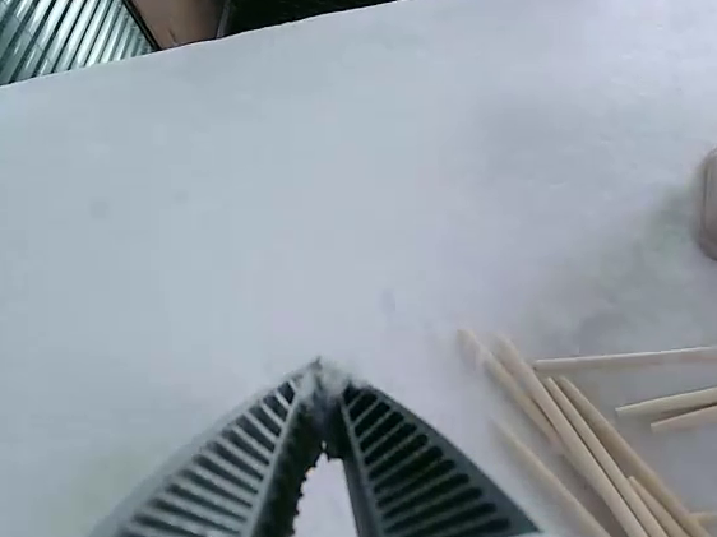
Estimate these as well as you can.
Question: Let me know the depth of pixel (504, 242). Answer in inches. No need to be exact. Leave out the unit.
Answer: 10

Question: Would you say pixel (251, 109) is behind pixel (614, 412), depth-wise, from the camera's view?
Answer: Yes

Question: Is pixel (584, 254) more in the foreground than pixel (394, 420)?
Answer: No

